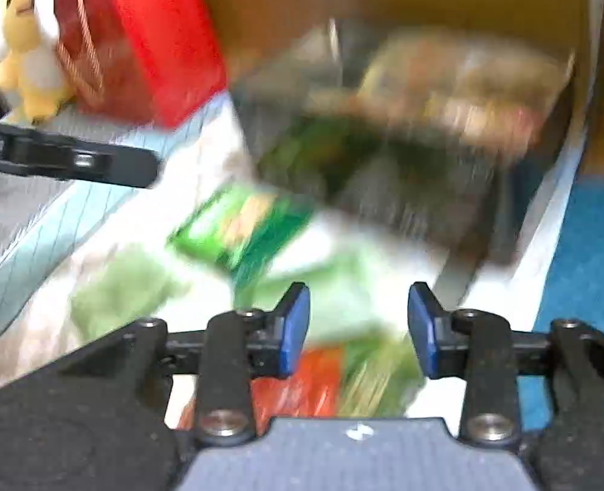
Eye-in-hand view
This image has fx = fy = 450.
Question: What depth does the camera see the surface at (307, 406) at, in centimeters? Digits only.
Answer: 19.9

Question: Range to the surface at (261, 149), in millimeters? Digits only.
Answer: 296

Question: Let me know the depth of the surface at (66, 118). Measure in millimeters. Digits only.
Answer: 523

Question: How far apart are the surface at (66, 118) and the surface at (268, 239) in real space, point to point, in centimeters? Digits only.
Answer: 40.8

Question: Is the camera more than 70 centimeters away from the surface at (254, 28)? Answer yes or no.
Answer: no

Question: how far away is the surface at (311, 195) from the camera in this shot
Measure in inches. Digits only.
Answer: 11.4

